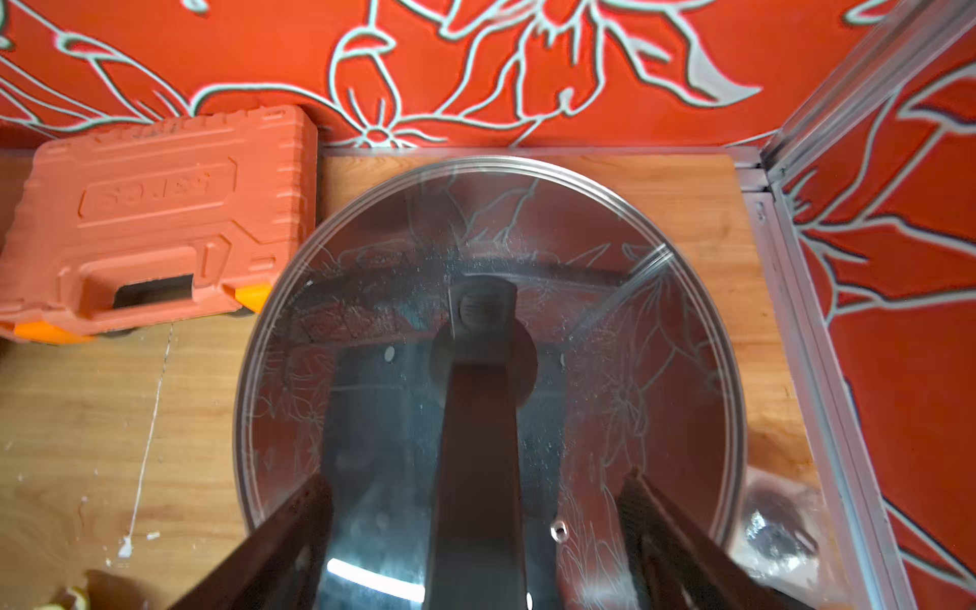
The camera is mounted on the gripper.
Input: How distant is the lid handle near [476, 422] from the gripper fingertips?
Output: 4.5 centimeters
